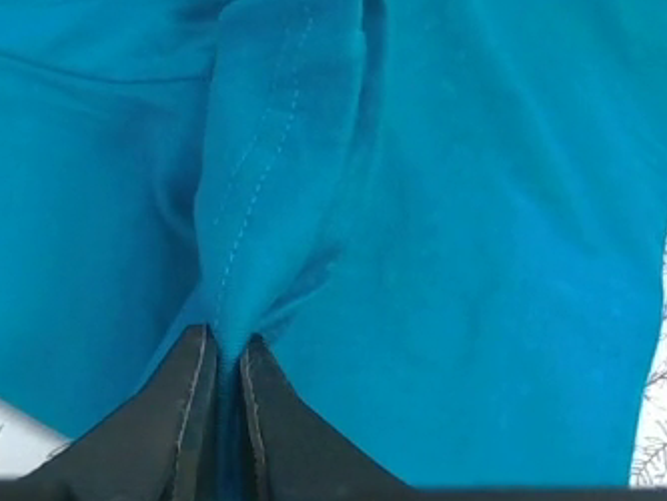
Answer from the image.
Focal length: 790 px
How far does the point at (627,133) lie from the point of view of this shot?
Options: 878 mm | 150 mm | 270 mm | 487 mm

270 mm

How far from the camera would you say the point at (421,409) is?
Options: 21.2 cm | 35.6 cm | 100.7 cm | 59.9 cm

21.2 cm

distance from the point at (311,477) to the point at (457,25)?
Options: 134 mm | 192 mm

192 mm

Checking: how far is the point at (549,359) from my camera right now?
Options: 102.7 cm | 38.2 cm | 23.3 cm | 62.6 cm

23.3 cm

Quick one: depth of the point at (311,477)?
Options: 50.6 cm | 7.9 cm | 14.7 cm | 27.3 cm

7.9 cm

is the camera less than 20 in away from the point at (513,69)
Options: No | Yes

Yes

